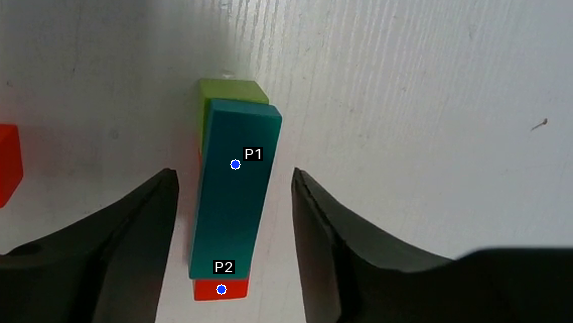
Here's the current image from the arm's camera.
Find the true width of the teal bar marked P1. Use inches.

around 1.0 inches

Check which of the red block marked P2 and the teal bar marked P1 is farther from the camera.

the red block

